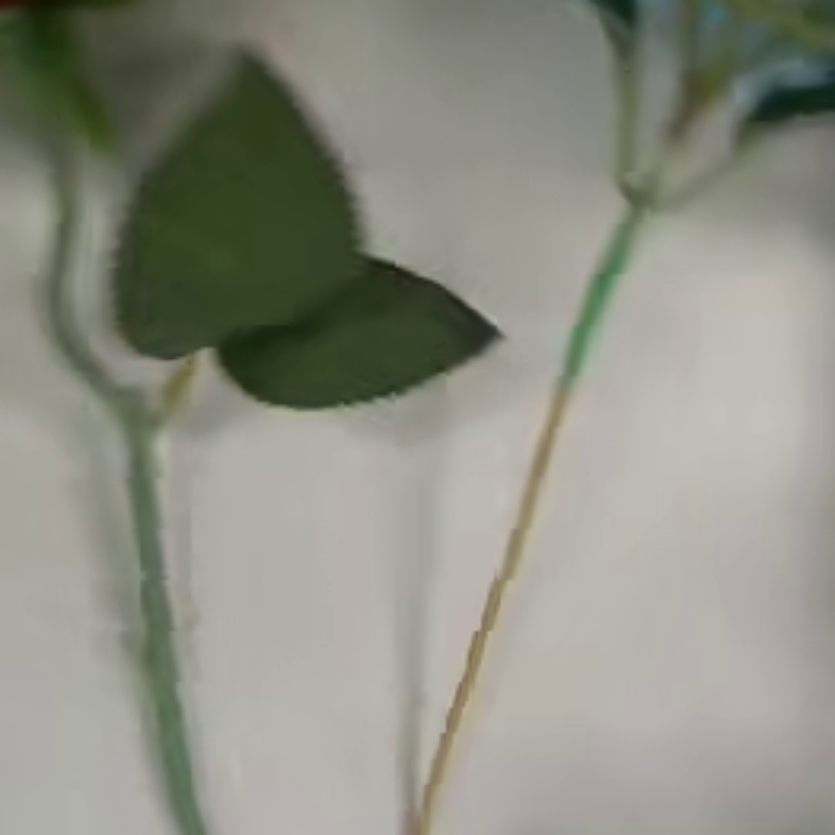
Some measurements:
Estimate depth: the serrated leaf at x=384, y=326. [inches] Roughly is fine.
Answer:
9 inches
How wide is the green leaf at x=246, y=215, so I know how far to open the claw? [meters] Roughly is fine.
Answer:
0.04 meters
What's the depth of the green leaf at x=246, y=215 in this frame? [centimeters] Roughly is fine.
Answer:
20 centimeters
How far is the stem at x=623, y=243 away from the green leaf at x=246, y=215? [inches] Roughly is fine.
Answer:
4 inches
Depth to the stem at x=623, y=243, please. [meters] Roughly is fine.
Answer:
0.27 meters
